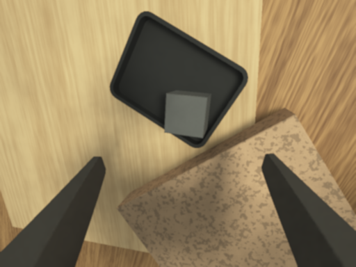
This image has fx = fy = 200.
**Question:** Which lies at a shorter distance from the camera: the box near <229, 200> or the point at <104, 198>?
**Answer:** The box near <229, 200>.

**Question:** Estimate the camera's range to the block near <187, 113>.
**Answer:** 15.5 centimeters.

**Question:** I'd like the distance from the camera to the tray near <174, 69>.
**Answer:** 18.1 centimeters.

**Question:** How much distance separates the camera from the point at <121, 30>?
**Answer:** 18.6 centimeters.

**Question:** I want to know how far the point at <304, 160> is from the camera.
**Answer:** 14.7 centimeters.

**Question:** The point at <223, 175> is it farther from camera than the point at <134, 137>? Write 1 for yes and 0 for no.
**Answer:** 0

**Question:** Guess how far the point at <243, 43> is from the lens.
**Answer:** 16.4 centimeters.

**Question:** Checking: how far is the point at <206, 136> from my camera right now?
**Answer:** 18.0 centimeters.

